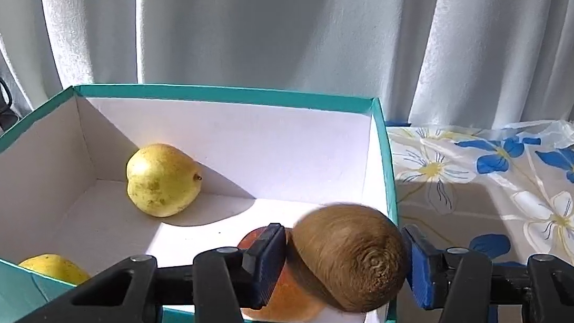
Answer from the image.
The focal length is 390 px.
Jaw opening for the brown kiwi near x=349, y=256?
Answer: Around 0.04 metres, I'd say.
